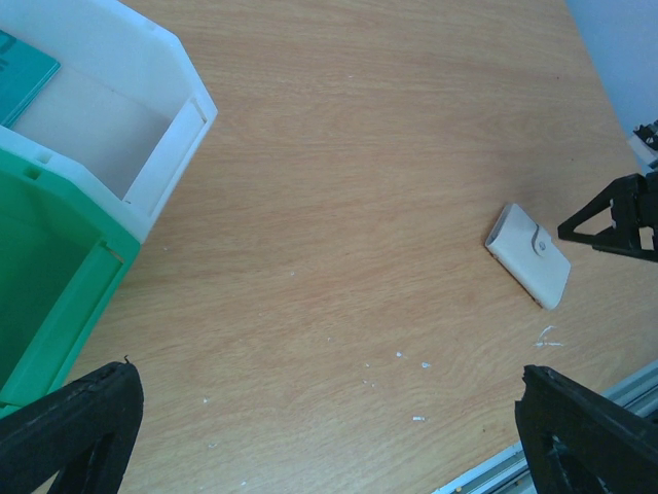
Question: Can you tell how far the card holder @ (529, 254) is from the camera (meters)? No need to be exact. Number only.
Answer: 0.44

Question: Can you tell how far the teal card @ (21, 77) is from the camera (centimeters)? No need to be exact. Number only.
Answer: 28

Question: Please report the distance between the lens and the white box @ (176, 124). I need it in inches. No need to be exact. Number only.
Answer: 11

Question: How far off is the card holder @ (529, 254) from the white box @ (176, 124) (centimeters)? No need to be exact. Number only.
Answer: 38

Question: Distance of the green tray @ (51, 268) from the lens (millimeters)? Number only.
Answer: 256

